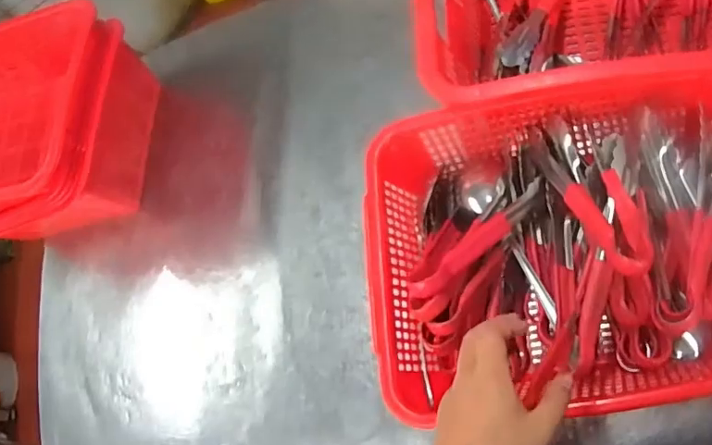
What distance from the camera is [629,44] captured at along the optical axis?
0.664m

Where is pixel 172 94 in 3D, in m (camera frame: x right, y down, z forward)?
(-0.352, -0.240, 1.015)

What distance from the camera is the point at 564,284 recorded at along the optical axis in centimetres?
53.2

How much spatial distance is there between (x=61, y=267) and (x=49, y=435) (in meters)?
0.333

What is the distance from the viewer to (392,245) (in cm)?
63.3

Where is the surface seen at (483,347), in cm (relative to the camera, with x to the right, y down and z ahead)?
(9.1, 9.1, 39.7)

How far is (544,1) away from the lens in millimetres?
691

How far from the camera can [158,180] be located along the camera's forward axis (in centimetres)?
97.0

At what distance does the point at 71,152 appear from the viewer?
0.808 m

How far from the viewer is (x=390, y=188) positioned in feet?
2.162

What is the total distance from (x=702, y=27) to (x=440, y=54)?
0.369 metres

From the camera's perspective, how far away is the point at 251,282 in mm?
841

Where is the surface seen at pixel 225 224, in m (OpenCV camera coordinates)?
(-0.209, 0.000, 0.891)

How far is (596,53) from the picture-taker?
704mm
